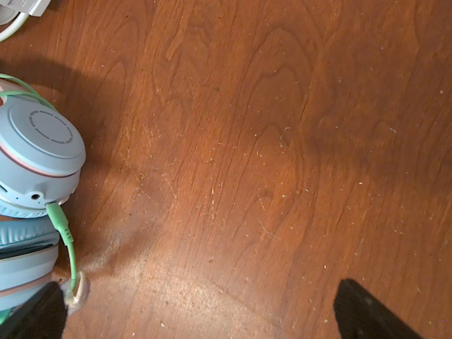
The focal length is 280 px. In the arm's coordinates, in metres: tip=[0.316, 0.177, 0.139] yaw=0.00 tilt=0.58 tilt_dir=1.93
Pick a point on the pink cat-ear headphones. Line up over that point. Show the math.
Pink cat-ear headphones: pixel (26, 154)
Spot straight below the gripper: (233, 218)
Gap right in the picture: about -0.129 m
Gap up in the picture: about 0.048 m
Picture right, in the arm's axes = (cos(yaw), sin(yaw)) = (cos(0.00), sin(0.00)) = (1.000, 0.000)
Picture up, in the arm's axes = (-sin(yaw), cos(yaw)) = (0.000, 1.000)
Move = gap right * picture right + gap up * picture up = -0.129 * (1.000, 0.000) + 0.048 * (0.000, 1.000) = (-0.129, 0.048) m
Goal = tip + move = (0.316, 0.177) + (-0.129, 0.048) = (0.187, 0.225) m
Distance to move = sqrt((-0.129)^2 + 0.048^2) = 0.138 m
Lined up before the move (within 0.02 m)? 0.138 >= 0.02, so no
